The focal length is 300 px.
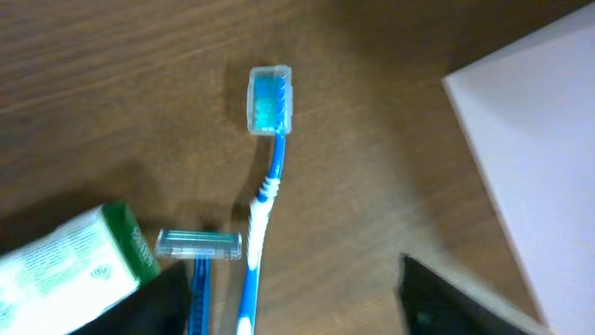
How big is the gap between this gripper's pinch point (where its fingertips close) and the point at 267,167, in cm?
9.1

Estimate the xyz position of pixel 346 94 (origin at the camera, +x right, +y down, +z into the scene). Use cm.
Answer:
(2.9, -4.4, 18.1)

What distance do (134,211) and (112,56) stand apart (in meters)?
0.087

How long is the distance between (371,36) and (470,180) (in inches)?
4.36

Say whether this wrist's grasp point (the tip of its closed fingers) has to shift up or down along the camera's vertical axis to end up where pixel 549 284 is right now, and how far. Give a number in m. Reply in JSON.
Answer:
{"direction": "down", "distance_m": 0.041}

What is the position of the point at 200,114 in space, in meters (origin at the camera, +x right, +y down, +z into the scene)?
(-0.056, -0.030, 0.172)

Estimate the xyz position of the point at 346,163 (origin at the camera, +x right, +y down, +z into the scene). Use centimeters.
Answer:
(2.9, -0.3, 18.4)

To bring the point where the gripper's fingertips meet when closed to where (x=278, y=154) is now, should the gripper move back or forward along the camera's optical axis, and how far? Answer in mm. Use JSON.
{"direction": "forward", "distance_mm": 75}

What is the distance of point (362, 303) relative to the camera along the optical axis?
0.629ft

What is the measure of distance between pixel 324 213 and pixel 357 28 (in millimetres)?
112

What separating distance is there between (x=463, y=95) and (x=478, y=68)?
0.82 inches

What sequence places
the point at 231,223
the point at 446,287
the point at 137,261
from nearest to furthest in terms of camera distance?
1. the point at 446,287
2. the point at 137,261
3. the point at 231,223

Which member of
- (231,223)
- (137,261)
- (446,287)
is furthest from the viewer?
(231,223)

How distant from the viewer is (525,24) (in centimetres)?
19.1

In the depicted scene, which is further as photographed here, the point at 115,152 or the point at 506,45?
the point at 506,45

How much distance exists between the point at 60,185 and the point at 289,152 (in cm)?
12.9

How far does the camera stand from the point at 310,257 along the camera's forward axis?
0.186 m

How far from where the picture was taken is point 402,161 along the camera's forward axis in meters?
0.188

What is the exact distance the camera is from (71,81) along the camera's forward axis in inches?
6.41

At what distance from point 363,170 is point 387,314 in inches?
3.76

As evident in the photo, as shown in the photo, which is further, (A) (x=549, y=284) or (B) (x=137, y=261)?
(A) (x=549, y=284)

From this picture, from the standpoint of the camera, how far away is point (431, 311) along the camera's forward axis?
0.072 metres

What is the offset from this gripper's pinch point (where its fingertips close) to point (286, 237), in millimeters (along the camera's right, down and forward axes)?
(-6, 8, 88)

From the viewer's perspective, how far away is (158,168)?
17.1 centimetres

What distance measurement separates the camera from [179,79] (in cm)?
16.9

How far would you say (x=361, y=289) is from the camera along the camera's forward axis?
0.626 feet
